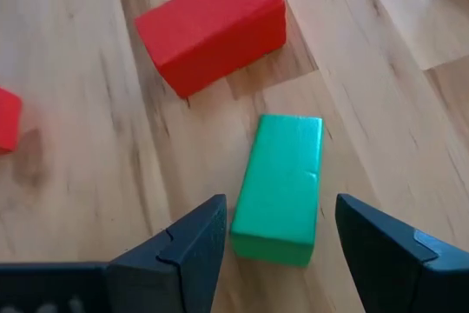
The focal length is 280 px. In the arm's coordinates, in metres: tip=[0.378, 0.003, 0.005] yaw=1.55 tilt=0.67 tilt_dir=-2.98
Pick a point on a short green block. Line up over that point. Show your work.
Short green block: at (279, 187)
Going straight down, the gripper lands at: (285, 205)
Offset right in the picture ≈ -0.002 m
Offset up in the picture ≈ 0.008 m
Picture right, in the arm's axes = (cos(yaw), sin(yaw)) = (cos(1.55), sin(1.55)) = (0.021, 1.000)
Picture up, in the arm's axes = (-sin(yaw), cos(yaw)) = (-1.000, 0.021)
Move = offset right * picture right + offset up * picture up = -0.002 * (0.021, 1.000) + 0.008 * (-1.000, 0.021) = (-0.008, -0.002) m
Goal = tip + move = (0.378, 0.003) + (-0.008, -0.002) = (0.370, 0.001) m
Distance to move = sqrt((-0.008)^2 + (-0.002)^2) = 0.008 m
Lined up before the move (within 0.02 m)? 0.008 < 0.02, so yes
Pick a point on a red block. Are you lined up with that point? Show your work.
Red block: at (214, 39)
Going straight down, the gripper lands at: (285, 205)
Offset right in the picture ≈ -0.026 m
Offset up in the picture ≈ 0.067 m
Picture right, in the arm's axes = (cos(yaw), sin(yaw)) = (cos(1.55), sin(1.55)) = (0.021, 1.000)
Picture up, in the arm's axes = (-sin(yaw), cos(yaw)) = (-1.000, 0.021)
Move = offset right * picture right + offset up * picture up = -0.026 * (0.021, 1.000) + 0.067 * (-1.000, 0.021) = (-0.068, -0.025) m
Goal = tip + move = (0.378, 0.003) + (-0.068, -0.025) = (0.310, -0.022) m
Distance to move = sqrt((-0.068)^2 + (-0.025)^2) = 0.072 m
Lined up (within 0.02 m)? 0.072 >= 0.02, so no
